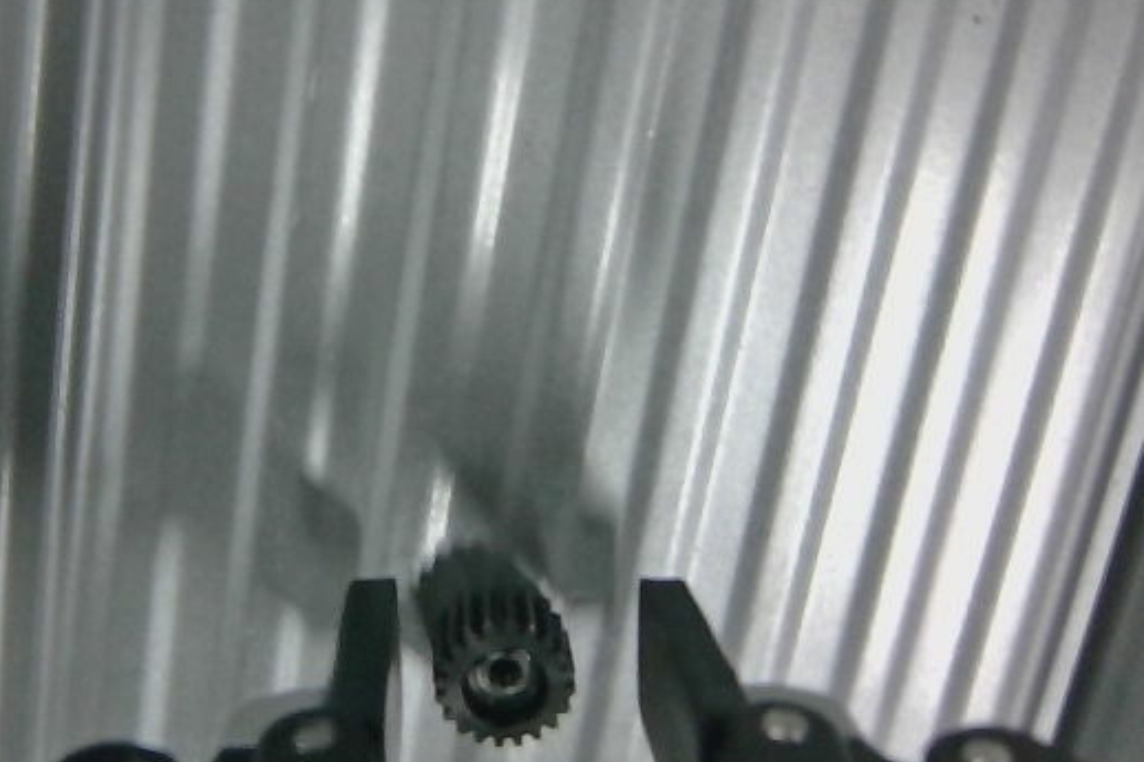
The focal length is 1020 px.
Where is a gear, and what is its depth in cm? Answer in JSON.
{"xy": [504, 668], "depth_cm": 15.6}
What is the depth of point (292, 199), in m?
0.147
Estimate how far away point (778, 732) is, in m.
0.110
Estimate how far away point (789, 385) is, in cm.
15.8
